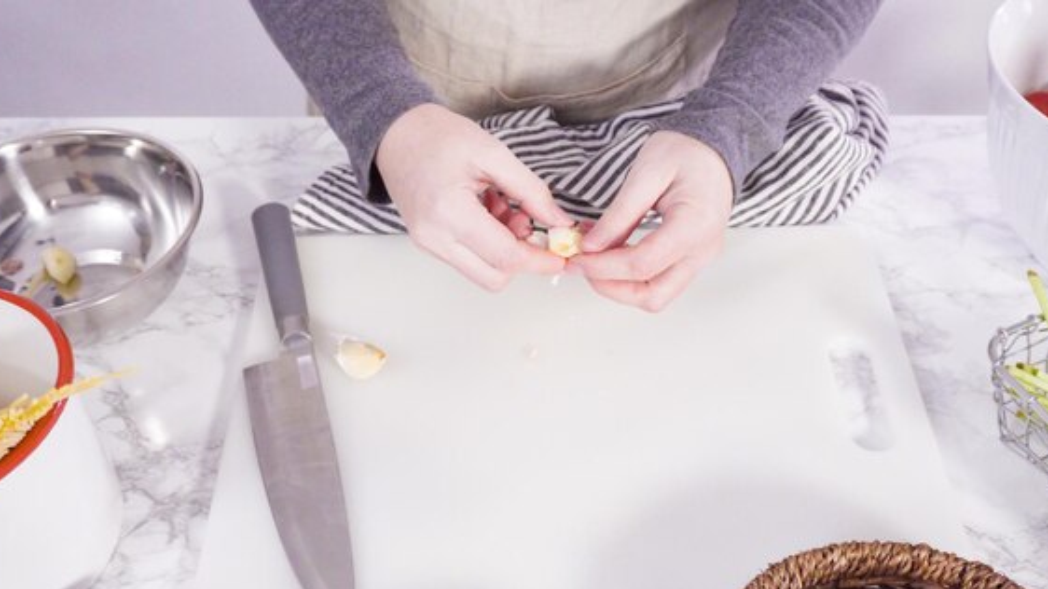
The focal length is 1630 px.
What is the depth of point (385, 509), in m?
1.059
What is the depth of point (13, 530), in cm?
92.2
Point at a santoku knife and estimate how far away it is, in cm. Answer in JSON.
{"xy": [297, 435], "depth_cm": 108.4}
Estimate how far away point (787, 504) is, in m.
1.066
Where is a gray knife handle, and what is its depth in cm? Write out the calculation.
Position in the image: (282, 269)
Edge pixels: (269, 204), (295, 336)
Span in the image = √((295 − 269)² + (336 − 204)²) = 135 px
Real span ≈ 9.6 cm
Distance from the camera = focal length × real span / span in the image = 1630 × 9.6 / 135 = 115.9 cm
